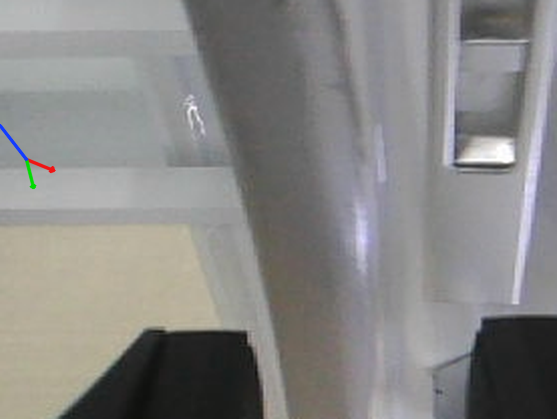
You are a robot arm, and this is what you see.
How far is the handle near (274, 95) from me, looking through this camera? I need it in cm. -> around 13.7 centimetres
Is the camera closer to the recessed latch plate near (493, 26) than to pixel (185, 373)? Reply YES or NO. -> NO
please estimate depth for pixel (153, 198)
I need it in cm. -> around 26.8 centimetres
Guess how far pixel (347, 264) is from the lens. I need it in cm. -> around 17.4 centimetres
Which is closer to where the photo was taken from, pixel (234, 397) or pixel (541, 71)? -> pixel (234, 397)
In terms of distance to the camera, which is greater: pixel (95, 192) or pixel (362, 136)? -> pixel (95, 192)
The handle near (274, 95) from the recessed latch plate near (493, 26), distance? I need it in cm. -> around 3.6 centimetres
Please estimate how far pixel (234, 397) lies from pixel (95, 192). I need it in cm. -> around 17.5 centimetres
